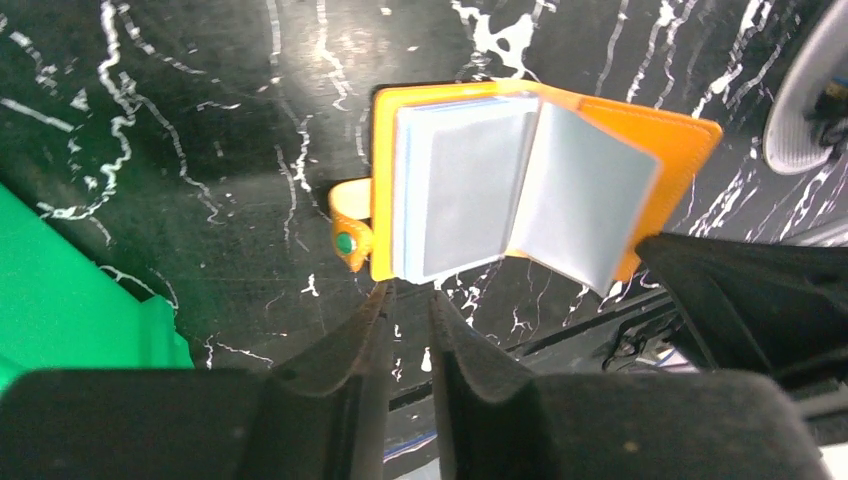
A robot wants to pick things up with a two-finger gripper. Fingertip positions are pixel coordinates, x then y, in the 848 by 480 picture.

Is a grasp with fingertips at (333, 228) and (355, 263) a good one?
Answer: No

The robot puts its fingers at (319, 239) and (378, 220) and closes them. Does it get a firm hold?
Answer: Yes

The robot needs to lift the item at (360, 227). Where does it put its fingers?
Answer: [[310, 236], [385, 225]]

